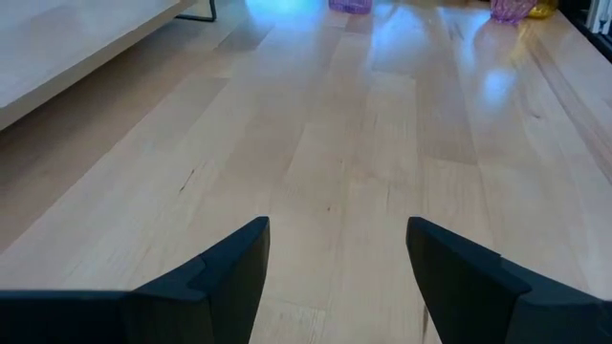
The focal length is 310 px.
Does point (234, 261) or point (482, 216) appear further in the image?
point (482, 216)

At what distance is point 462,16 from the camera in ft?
1.518

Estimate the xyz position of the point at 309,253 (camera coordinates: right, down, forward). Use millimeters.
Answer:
(0, 46, 182)

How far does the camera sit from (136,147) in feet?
0.792

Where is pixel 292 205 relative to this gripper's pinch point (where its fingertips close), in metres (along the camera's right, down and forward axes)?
(-0.021, 0.001, 0.096)

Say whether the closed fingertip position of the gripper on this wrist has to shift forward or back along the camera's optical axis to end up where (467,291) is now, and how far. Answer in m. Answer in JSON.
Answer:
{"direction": "back", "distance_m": 0.038}

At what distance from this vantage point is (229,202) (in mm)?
207

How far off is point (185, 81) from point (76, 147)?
117 mm

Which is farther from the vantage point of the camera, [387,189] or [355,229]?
[387,189]

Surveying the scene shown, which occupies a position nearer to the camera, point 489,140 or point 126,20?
point 489,140

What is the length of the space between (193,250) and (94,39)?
0.223 m

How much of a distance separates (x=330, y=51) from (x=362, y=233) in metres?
0.256

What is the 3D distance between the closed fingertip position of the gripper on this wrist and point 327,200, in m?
0.101

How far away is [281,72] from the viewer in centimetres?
33.1

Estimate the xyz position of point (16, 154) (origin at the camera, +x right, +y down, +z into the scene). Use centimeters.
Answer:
(-22.1, -1.6, 23.2)

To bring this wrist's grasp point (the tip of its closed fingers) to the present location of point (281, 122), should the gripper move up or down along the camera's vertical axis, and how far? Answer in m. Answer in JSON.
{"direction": "up", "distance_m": 0.065}

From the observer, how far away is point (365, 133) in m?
0.262

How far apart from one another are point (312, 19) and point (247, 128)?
26.0 centimetres

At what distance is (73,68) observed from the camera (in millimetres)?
235

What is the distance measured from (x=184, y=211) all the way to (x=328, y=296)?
4.18 inches

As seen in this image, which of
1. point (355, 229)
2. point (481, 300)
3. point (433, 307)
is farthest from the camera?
point (355, 229)

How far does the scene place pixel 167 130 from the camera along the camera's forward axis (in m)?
0.257

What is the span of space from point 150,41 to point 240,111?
0.636 ft

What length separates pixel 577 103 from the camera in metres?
0.304

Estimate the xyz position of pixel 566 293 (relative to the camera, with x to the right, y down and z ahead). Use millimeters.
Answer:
(48, 22, 58)

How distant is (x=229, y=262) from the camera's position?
0.070m

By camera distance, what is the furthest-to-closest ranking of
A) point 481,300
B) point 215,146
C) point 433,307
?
point 215,146 > point 433,307 > point 481,300
